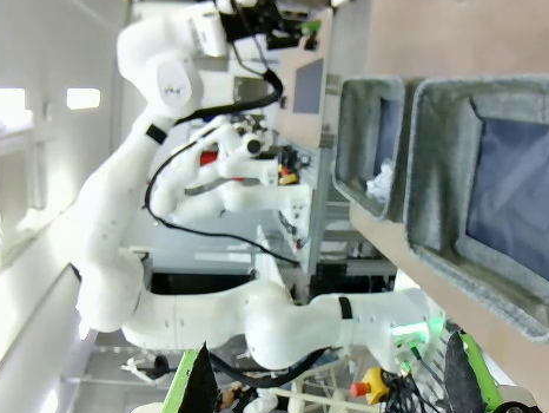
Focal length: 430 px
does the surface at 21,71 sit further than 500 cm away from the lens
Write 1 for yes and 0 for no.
0
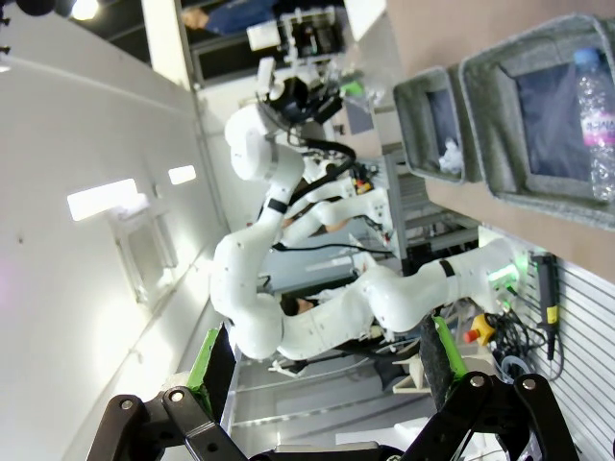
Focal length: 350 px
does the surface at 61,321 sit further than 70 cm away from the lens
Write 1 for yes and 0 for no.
1
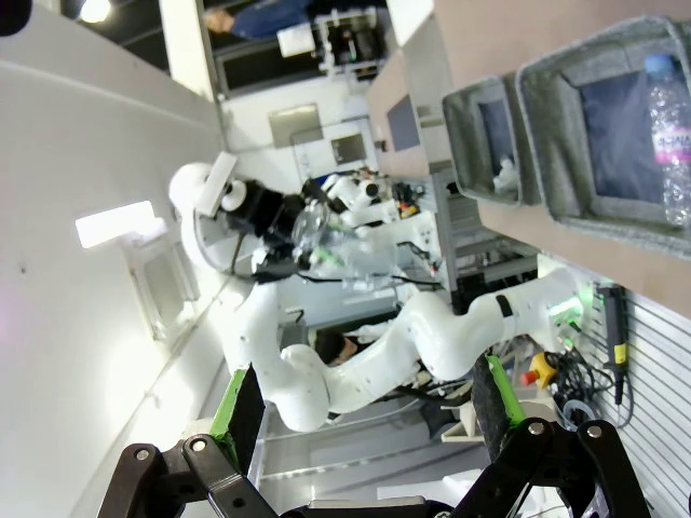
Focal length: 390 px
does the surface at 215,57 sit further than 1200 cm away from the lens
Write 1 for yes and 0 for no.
0
